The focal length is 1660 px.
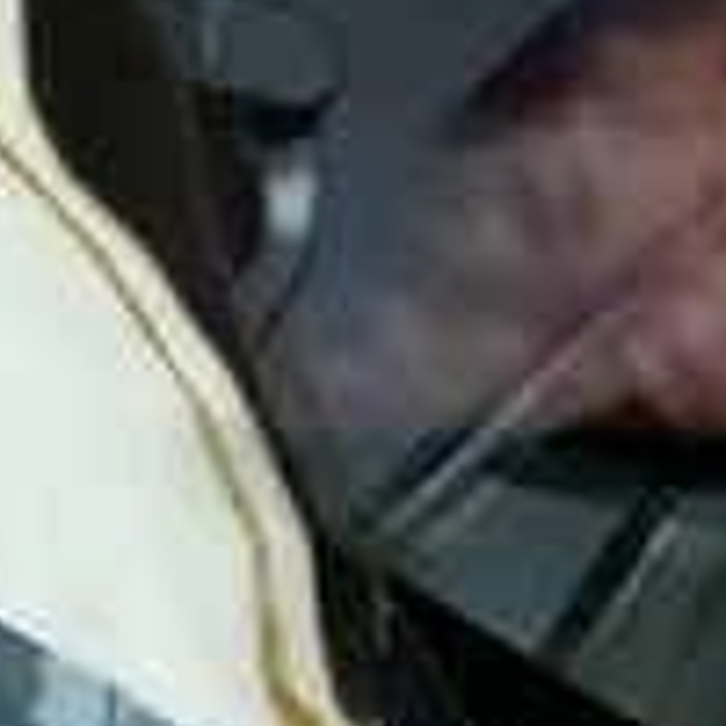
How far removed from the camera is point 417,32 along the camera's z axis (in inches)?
7.13

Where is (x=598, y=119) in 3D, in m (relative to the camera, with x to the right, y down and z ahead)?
(0.023, -0.024, 0.172)

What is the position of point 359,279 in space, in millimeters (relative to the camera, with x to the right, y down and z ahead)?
(-1, -11, 214)

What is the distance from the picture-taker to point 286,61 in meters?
0.198

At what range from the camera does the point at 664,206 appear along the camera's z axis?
0.174 m

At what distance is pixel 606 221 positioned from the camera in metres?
0.180

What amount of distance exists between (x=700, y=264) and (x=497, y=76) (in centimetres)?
2.8

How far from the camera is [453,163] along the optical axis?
0.623ft

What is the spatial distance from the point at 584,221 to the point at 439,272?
0.026 m

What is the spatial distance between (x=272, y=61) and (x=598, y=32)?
0.048 metres

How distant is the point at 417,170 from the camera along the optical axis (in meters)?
0.195

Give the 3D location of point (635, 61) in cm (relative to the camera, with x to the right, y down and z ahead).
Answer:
(2.6, -2.9, 16.5)

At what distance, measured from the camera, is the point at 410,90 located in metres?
0.188

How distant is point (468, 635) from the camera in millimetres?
180

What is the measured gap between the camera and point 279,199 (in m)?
0.215
